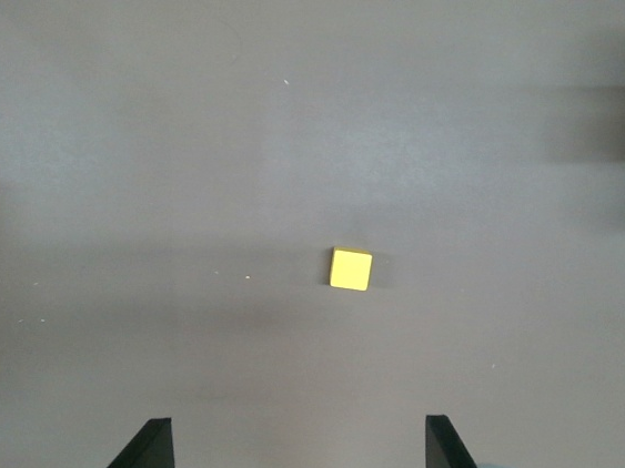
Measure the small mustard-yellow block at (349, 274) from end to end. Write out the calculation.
Actual span: about 5.4 cm
Endpoints: (348, 289), (353, 249)
Span in pixels = sqrt((353 - 348)^2 + (289 - 249)^2) = 40 px
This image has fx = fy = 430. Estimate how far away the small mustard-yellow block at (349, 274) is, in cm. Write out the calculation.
Distance = focal length * actual span / span in pixels = 430 * 5.4 / 40 = 58.0 cm
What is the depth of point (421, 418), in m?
0.662
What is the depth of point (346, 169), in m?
0.594
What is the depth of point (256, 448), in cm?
67.2
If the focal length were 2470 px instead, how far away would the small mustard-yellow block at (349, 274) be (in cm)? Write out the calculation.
Distance = focal length * actual span / span in pixels = 2470 * 5.4 / 40 = 333.4 cm
